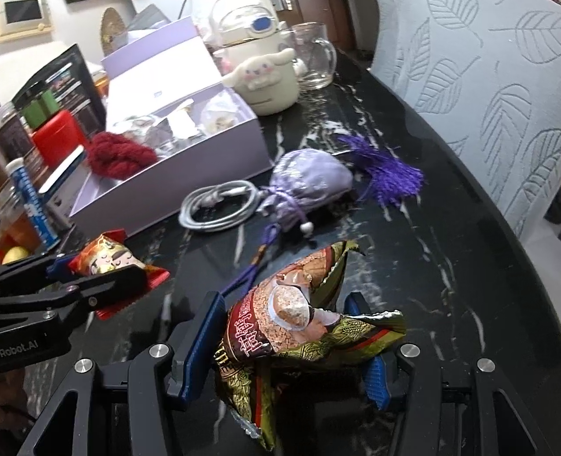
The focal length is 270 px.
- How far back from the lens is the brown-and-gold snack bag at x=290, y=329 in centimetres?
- About 7.6 centimetres
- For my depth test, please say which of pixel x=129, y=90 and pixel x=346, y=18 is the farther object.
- Pixel x=346, y=18
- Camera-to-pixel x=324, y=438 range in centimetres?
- About 10.6 centimetres
